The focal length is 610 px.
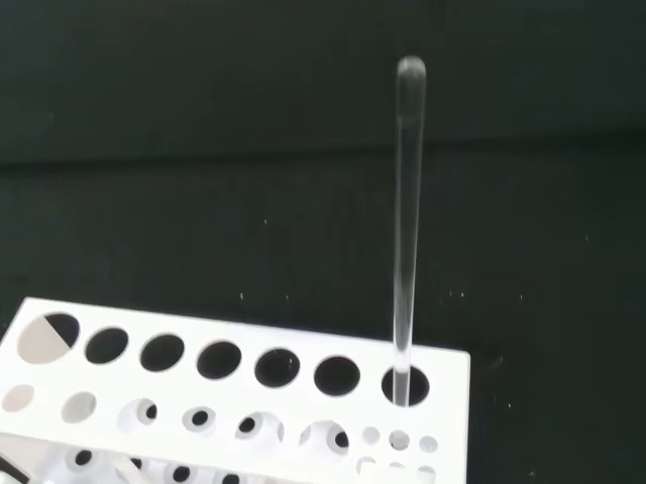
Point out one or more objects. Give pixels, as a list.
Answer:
- thin clear glass rod [409,227]

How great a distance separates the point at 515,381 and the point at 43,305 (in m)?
0.27

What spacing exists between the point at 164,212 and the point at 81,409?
208 mm

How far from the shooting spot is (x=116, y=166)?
50.4 centimetres

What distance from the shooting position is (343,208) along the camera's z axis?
463 millimetres

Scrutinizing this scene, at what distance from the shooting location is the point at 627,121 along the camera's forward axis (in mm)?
500

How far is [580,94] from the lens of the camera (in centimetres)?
52.4

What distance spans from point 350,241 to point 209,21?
1.045 ft

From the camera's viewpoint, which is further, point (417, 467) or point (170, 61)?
point (170, 61)

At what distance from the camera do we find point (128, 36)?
2.029 ft

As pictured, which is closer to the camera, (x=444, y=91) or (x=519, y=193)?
(x=519, y=193)

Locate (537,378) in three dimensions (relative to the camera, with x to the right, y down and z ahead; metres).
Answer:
(0.126, 0.081, 0.371)

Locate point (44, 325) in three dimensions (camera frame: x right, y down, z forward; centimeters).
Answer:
(-14.6, 4.3, 32.4)

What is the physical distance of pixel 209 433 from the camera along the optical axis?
0.910ft

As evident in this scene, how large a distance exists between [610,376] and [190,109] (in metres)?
0.39

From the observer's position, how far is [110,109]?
0.55m

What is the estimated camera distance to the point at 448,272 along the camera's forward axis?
42.1cm
